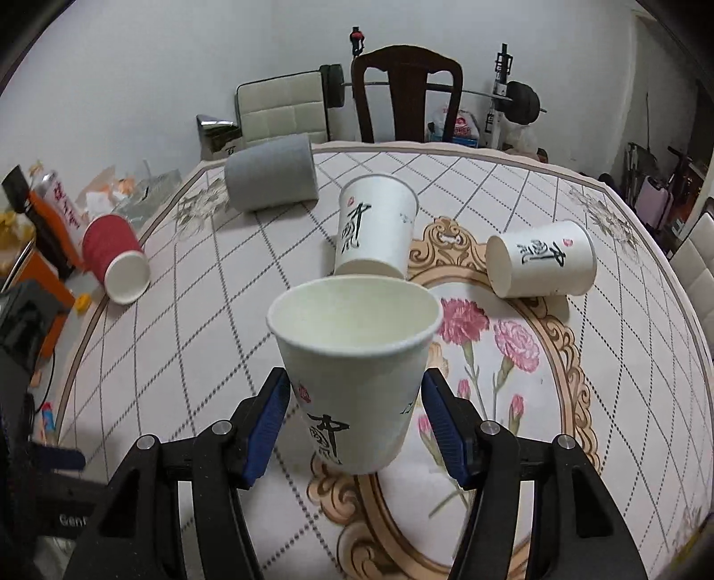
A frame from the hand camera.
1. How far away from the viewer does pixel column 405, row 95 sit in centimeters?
About 79.7 centimetres
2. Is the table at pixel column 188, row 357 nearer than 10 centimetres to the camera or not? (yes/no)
No
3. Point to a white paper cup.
column 355, row 362
